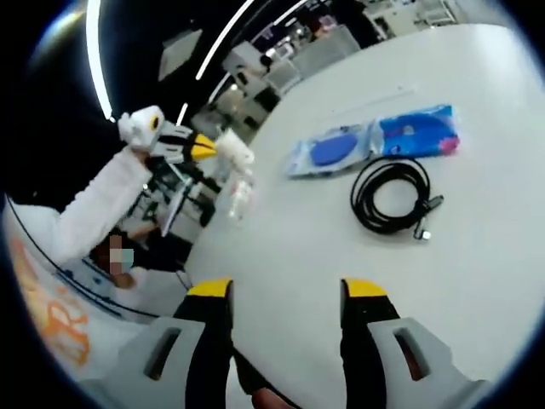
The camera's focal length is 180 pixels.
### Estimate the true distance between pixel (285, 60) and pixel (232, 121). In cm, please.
roughly 246.9 cm

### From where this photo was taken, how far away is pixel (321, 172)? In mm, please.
roughly 333 mm

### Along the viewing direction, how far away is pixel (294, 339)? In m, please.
roughly 0.182 m

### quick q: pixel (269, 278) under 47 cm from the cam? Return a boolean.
true

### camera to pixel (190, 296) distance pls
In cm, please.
roughly 7.6 cm

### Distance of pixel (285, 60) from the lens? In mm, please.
roughly 2004 mm

